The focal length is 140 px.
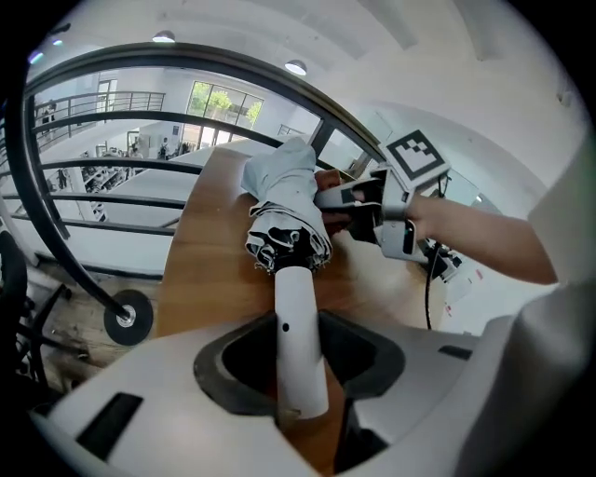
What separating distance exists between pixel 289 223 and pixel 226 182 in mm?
174

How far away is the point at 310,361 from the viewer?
0.08 m

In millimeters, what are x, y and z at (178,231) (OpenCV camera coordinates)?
(-119, -9, 116)

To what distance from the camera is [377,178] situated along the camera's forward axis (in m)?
0.15

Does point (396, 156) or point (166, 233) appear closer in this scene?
point (396, 156)

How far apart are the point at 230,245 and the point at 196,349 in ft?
0.32

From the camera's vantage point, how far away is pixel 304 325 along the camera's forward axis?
91mm

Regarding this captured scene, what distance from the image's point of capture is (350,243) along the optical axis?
271mm

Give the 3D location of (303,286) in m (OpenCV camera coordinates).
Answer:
(0.005, 0.036, 0.107)

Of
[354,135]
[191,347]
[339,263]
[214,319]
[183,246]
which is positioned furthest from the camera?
[354,135]

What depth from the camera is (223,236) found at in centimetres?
14.0

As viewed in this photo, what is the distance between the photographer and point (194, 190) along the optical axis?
16.7 centimetres

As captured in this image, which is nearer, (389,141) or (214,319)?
(214,319)

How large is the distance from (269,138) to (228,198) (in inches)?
15.85

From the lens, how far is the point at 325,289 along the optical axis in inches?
6.21

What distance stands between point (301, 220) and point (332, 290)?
96 mm

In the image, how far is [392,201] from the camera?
13.7 centimetres
